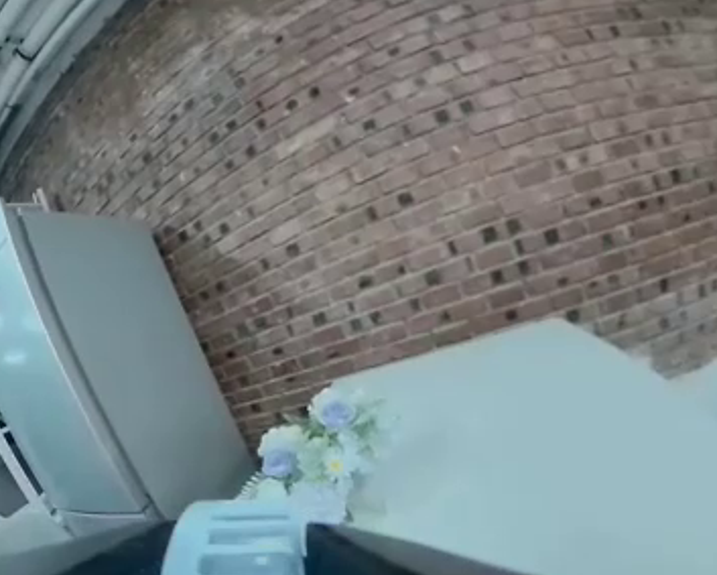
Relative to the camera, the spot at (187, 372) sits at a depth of 0.863 m.
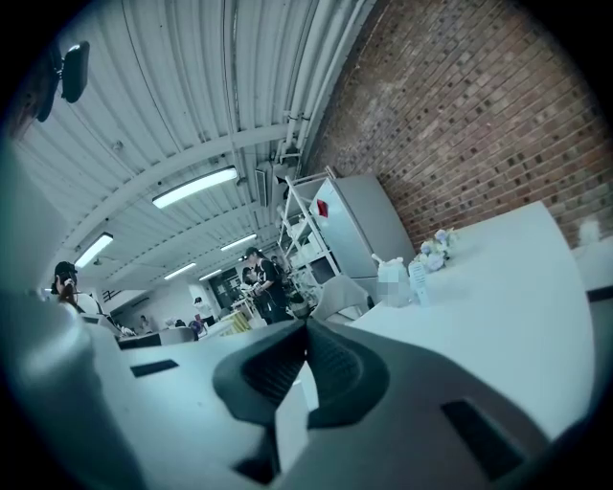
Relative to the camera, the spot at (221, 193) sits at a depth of 2.570 m.
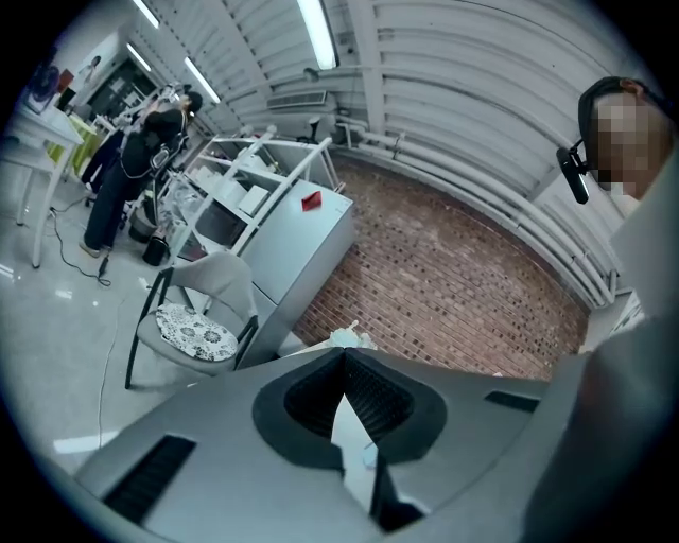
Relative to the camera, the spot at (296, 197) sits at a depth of 1.158 m.
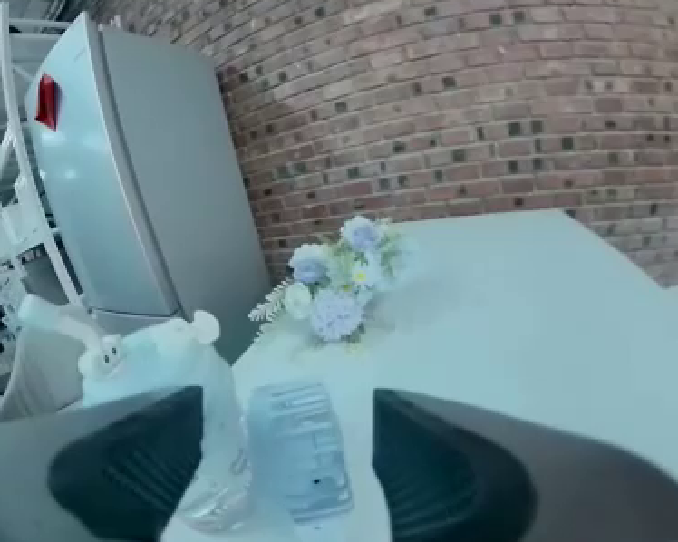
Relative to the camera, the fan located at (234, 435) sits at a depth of 0.160 m.
